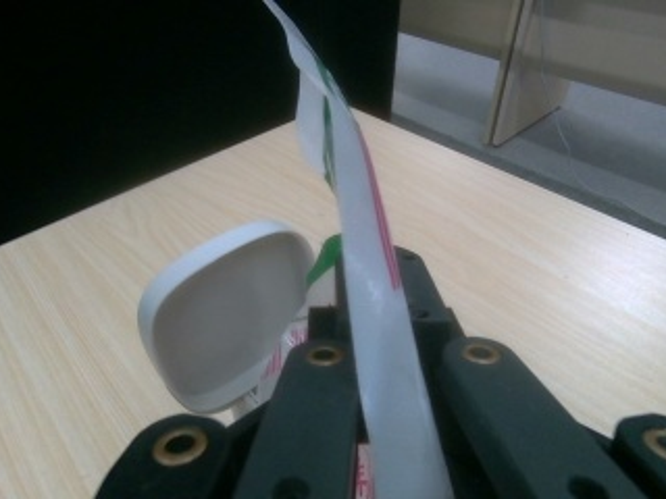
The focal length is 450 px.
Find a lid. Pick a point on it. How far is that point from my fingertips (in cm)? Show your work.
Where the fingertips would meet: pixel (367, 275), depth ≈ 11.2 cm
Lid: pixel (221, 302), depth ≈ 16.8 cm
Forward = object depth - fingertip depth = 16.8 - 11.2 = 5.6 cm
Right of the fingertips ≈ -5.0 cm
Down from the fingertips ≈ 1.3 cm
Straight-line distance = sqrt(forward^2 + right^2 + down^2) = sqrt(5.6^2 + (-5.0)^2 + 1.3^2) = 7.6 cm
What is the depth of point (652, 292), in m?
0.384
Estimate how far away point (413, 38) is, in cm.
277.7
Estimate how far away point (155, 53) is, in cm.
69.1
